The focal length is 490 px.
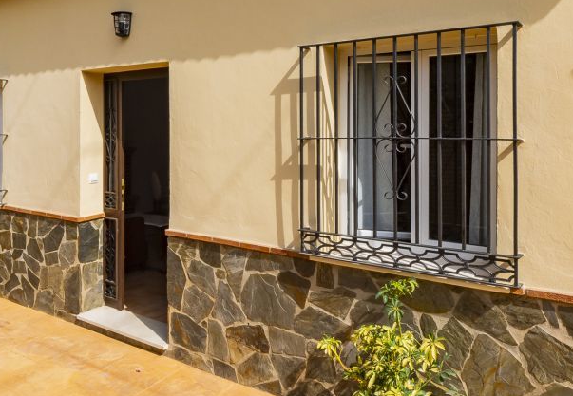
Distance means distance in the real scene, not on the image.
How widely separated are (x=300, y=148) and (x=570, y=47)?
6.87 feet

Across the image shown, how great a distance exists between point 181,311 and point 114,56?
9.76 feet

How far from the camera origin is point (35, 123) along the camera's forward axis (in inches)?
250

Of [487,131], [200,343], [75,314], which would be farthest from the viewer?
[75,314]

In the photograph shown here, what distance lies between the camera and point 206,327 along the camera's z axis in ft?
16.8

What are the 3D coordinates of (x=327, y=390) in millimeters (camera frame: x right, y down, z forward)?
(324, 1589, 4472)

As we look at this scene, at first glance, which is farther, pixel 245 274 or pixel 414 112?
pixel 245 274

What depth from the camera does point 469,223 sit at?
3.86 m

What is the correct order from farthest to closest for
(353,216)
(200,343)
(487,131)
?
(200,343) > (353,216) > (487,131)

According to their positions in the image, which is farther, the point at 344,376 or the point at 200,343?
the point at 200,343

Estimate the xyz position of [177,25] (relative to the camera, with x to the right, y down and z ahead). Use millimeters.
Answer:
(-1167, -1847, 4860)

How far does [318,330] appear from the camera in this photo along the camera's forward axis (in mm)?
4386

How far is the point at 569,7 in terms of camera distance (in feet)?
10.1

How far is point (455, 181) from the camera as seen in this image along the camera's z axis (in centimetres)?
385

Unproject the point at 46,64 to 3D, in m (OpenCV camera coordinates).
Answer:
(-3.22, -1.81, 6.11)

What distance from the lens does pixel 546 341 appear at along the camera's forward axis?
11.4ft

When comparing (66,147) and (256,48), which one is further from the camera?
(66,147)

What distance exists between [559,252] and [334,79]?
6.83 feet

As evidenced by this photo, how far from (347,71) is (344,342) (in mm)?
2266

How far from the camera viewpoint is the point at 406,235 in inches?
164

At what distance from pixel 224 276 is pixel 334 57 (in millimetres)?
2378

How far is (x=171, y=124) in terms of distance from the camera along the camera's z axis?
5114mm

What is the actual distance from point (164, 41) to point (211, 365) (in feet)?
11.1
